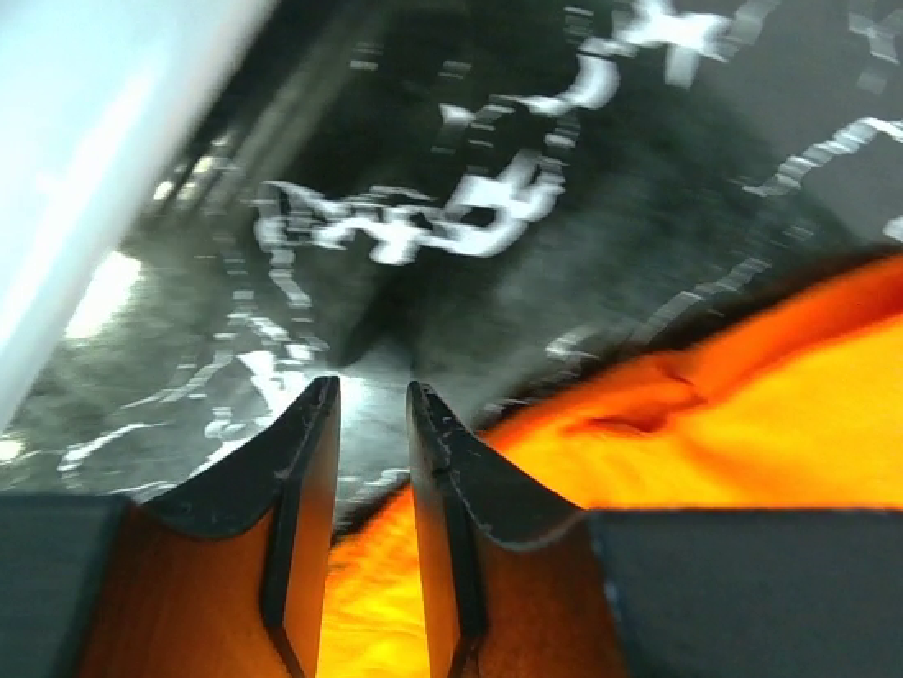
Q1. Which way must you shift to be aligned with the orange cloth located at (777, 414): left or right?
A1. right

